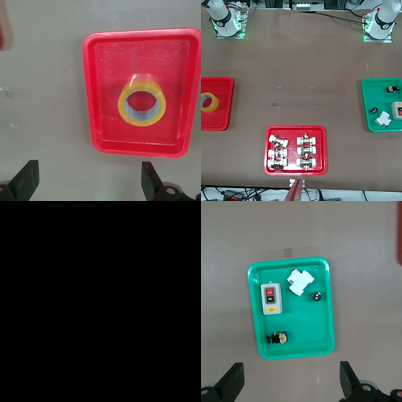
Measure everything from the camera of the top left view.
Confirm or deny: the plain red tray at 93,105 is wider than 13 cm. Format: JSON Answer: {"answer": true}
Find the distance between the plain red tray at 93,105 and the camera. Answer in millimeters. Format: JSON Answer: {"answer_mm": 468}
